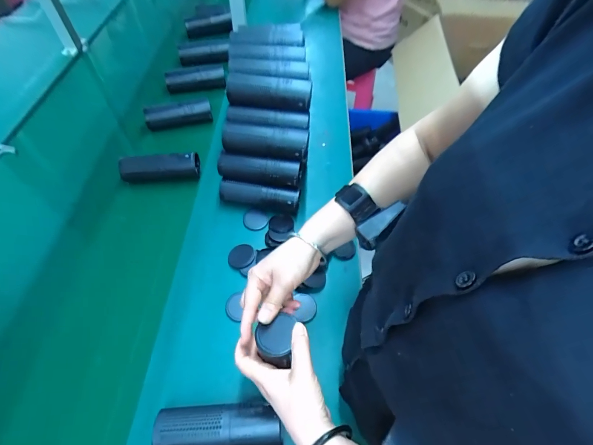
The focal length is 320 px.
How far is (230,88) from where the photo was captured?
601 mm

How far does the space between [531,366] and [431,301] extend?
6.5cm

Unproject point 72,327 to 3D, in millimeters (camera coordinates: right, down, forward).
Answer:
(-411, 192, 581)

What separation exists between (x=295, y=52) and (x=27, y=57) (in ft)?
3.164

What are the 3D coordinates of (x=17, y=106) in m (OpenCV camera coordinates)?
(-0.959, -0.398, 1.091)

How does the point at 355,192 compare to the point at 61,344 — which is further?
the point at 61,344

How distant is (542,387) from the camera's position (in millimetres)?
131

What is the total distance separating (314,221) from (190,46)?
2.978 ft

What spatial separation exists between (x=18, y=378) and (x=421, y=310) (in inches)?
27.43

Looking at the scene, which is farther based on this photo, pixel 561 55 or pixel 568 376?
pixel 561 55

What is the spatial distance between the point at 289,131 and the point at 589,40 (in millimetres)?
462

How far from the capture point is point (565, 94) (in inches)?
6.90

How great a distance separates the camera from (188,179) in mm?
734

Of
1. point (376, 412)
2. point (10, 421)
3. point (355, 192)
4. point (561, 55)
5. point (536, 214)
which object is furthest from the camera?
point (10, 421)

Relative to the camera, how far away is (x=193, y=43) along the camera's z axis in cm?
101.8

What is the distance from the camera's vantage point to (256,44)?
0.696 meters

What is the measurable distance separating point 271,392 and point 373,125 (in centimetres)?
138.3

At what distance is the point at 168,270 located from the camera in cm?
64.1

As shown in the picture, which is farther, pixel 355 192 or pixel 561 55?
pixel 355 192

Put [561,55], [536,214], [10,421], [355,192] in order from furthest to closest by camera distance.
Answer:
[10,421] > [355,192] > [561,55] > [536,214]

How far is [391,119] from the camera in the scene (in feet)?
5.026

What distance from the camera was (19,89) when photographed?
3.474 ft

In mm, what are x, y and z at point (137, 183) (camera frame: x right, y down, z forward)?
(-353, -87, 705)
